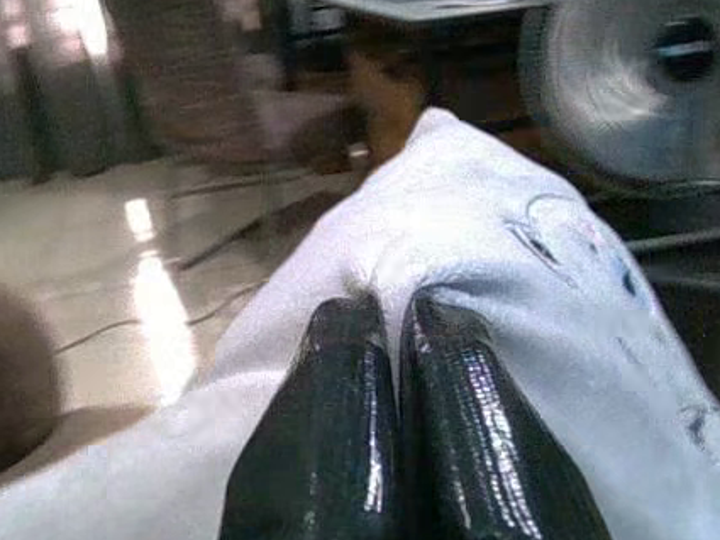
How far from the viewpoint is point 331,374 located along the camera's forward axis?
73 millimetres

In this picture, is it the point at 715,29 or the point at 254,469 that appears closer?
the point at 254,469

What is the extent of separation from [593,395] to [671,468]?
0.064ft

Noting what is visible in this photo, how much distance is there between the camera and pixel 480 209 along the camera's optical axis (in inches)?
6.14

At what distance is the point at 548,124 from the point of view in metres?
1.062

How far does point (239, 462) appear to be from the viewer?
69 mm

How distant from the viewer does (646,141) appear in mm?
1053

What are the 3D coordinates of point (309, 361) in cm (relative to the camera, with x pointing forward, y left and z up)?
(7.7, 0.6, -1.0)

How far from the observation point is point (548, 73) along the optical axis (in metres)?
1.042

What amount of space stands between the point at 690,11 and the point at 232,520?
3.708 ft

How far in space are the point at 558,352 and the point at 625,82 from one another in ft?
3.401

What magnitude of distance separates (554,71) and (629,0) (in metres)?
0.142

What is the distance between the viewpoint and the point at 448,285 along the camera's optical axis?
0.346ft

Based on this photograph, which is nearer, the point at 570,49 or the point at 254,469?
the point at 254,469

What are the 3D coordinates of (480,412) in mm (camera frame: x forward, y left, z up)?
(69, -12, -14)

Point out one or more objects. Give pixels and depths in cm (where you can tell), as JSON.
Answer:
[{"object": "chair", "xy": [178, 36]}, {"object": "fabric", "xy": [492, 239], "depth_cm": 13.0}]

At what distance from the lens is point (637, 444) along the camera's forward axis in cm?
11.4

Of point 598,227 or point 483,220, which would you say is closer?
point 483,220
